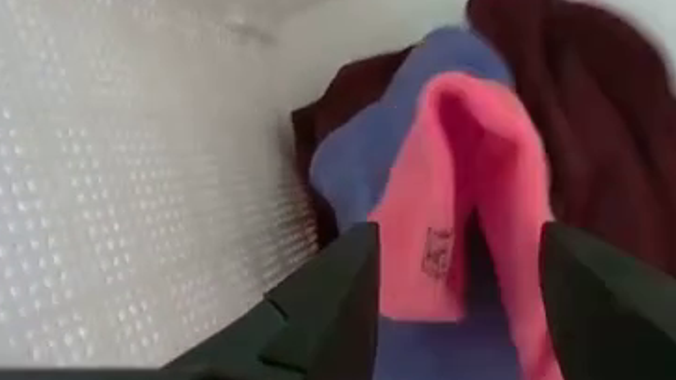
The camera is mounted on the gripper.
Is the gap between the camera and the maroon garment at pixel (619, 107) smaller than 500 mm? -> yes
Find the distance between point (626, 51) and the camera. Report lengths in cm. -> around 20.8 cm
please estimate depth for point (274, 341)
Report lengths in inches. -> around 2.6 in
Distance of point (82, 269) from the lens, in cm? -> around 13.8 cm
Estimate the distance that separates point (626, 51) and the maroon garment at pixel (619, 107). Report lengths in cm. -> around 2.1 cm
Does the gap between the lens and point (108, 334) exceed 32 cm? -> no
